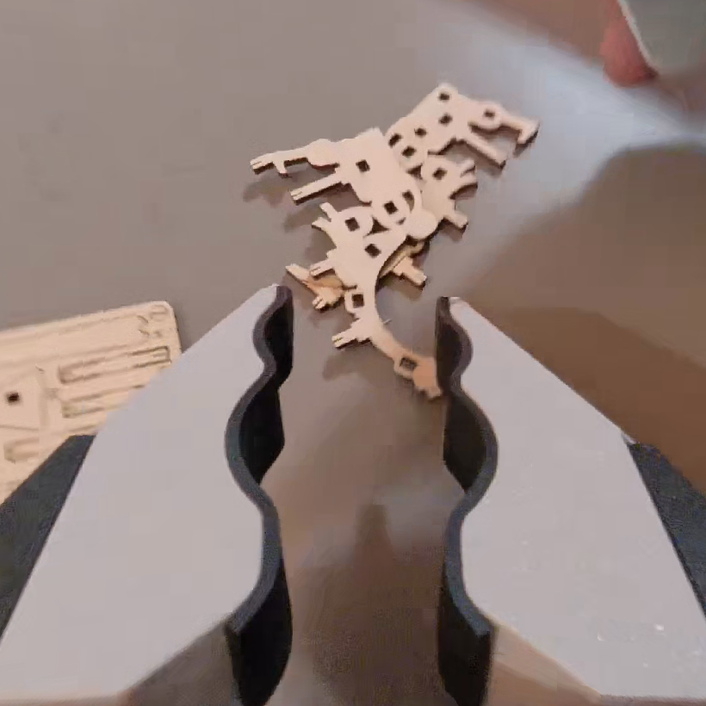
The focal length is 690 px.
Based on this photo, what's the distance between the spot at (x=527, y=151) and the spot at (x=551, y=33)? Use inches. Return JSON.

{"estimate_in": 1.9}

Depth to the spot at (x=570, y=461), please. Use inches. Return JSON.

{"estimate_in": 3.5}

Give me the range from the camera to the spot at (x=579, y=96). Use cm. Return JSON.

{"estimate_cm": 21.6}

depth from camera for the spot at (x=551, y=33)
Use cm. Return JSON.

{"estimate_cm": 22.7}

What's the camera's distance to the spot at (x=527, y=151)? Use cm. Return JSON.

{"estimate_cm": 20.9}

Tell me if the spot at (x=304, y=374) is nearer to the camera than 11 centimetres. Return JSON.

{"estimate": false}

